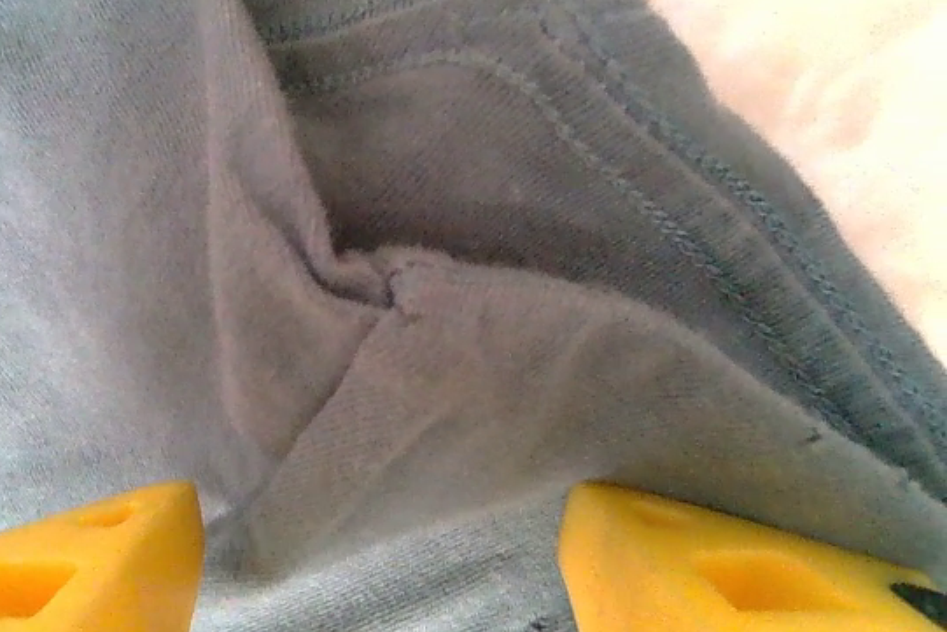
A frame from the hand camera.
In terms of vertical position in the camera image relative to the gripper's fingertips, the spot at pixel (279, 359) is further up.
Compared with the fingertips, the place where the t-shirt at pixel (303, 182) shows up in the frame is higher.
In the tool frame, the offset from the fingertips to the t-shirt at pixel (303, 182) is 11 mm to the left, 43 mm up and 14 mm forward.
